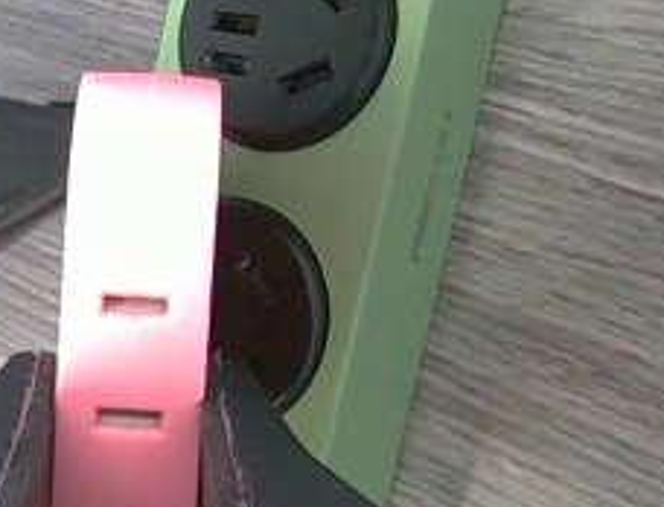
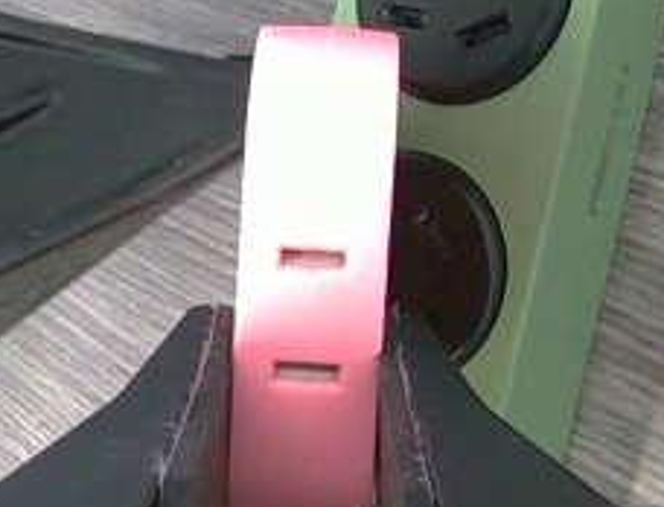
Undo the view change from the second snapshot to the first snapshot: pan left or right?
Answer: left
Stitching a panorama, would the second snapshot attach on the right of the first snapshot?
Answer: no
